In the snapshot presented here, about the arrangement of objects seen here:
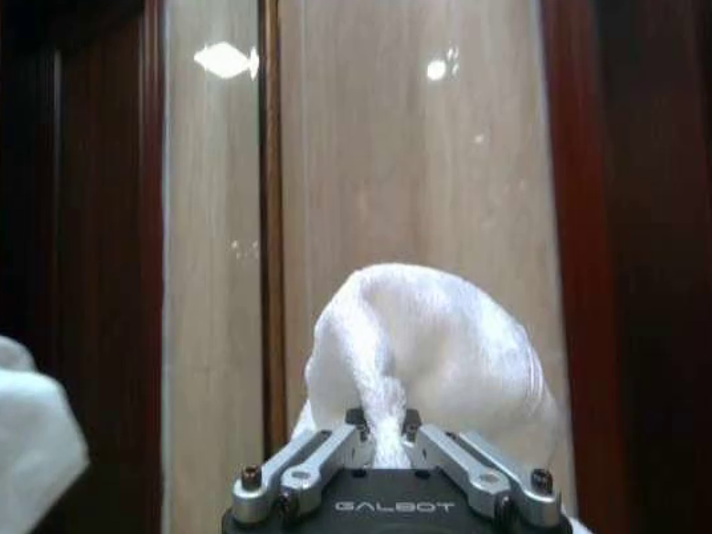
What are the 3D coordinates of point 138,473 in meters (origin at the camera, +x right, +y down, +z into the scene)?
(-0.504, 0.359, 1.003)

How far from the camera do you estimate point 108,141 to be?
1.15 metres

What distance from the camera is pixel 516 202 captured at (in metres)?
0.60

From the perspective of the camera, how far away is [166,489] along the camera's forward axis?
0.85 m

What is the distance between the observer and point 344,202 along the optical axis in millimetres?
726

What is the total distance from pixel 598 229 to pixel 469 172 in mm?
183

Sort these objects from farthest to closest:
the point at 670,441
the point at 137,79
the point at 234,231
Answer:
the point at 137,79, the point at 234,231, the point at 670,441

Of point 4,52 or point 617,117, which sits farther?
point 4,52

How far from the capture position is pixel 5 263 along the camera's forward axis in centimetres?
123.5

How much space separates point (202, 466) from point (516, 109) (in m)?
0.72

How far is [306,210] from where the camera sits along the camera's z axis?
29.93 inches

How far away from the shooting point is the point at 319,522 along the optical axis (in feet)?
0.40

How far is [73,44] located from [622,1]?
1369 mm

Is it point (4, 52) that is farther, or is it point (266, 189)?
point (4, 52)

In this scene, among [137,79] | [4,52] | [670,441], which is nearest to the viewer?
[670,441]

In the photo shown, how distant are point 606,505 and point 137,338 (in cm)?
98.1

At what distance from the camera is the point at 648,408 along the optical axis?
0.58 meters

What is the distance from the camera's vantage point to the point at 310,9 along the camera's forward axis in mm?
784

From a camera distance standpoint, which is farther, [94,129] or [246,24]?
[94,129]

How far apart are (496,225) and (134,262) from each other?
0.87m

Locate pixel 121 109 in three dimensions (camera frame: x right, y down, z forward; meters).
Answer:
(-0.609, -0.306, 1.136)

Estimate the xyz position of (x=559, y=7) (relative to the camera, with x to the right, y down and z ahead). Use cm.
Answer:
(26.1, -25.0, 55.8)

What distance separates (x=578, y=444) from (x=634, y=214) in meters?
0.26
